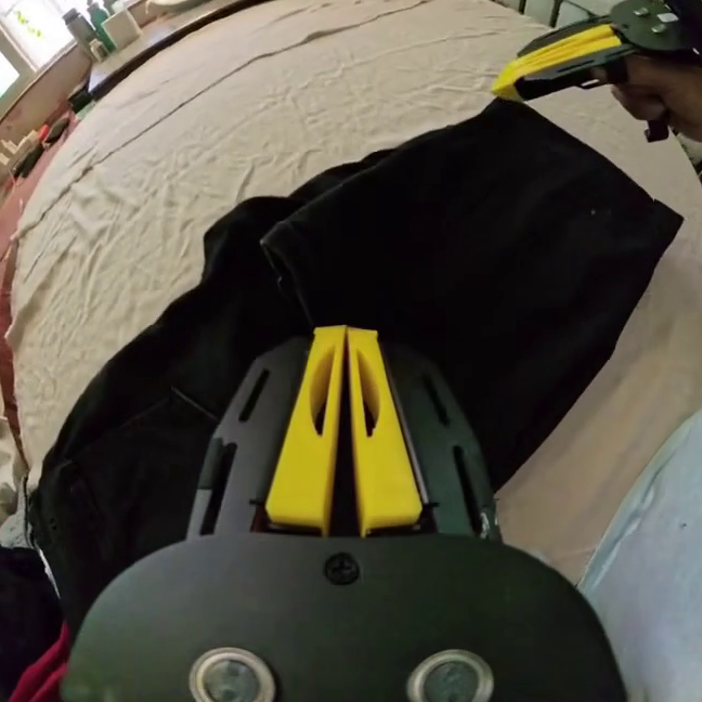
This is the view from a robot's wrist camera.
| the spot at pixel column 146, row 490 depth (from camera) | 0.232 metres |
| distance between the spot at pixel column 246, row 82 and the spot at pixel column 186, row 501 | 0.669 metres |
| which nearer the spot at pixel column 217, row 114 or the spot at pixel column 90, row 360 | the spot at pixel column 90, row 360 |
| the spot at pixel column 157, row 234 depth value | 0.346 metres |
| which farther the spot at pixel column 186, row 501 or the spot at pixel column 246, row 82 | the spot at pixel column 246, row 82 |
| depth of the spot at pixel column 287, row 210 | 0.258 metres |
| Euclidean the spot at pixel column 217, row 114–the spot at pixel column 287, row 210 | 0.361 metres |
